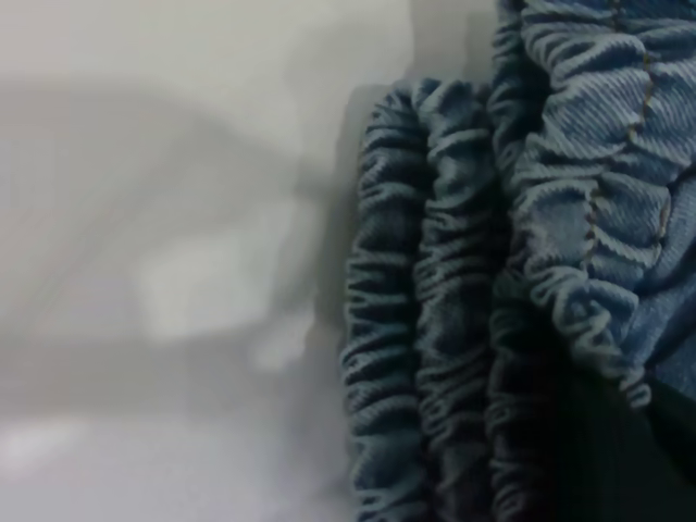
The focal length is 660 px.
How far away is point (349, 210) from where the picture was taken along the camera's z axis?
14.6 centimetres

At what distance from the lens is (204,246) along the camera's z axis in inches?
5.11

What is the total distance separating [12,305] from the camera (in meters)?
0.112

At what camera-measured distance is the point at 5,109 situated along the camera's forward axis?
0.112 metres

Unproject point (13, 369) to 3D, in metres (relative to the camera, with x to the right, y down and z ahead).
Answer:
(-0.057, 0.017, 0.112)

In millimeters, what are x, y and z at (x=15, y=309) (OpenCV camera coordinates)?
(-57, 7, 112)

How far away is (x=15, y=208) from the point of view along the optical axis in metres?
0.112

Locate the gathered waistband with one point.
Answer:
(511,273)

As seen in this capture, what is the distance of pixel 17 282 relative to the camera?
11.2 cm

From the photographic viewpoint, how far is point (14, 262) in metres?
0.112

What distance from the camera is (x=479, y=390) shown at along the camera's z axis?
11.9 cm
